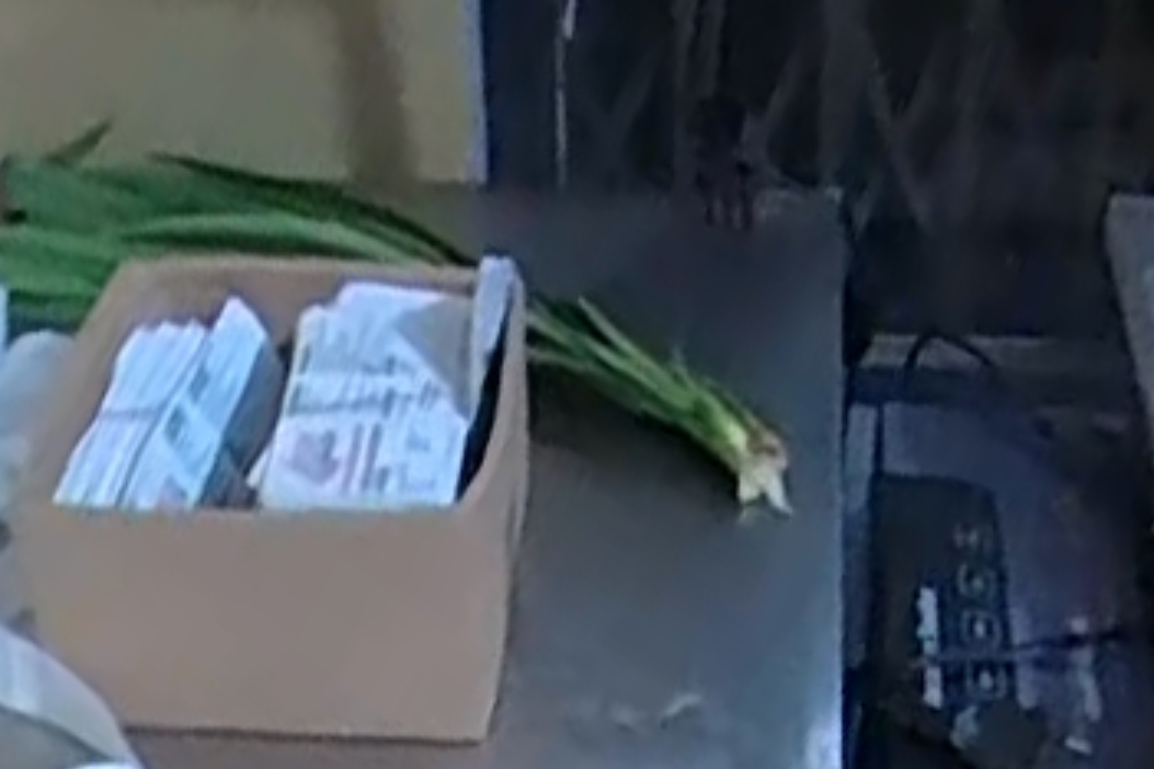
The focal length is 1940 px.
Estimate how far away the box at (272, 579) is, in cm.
79.9
